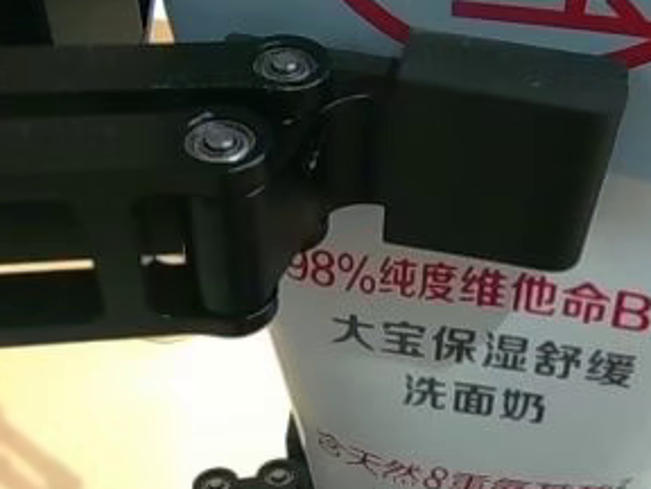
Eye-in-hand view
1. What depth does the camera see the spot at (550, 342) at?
0.090 meters
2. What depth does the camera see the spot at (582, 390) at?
0.093 meters
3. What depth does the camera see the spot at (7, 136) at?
0.067 meters
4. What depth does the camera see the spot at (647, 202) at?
0.077 meters
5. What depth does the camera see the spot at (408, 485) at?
0.112 meters
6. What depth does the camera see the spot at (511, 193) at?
0.072 meters
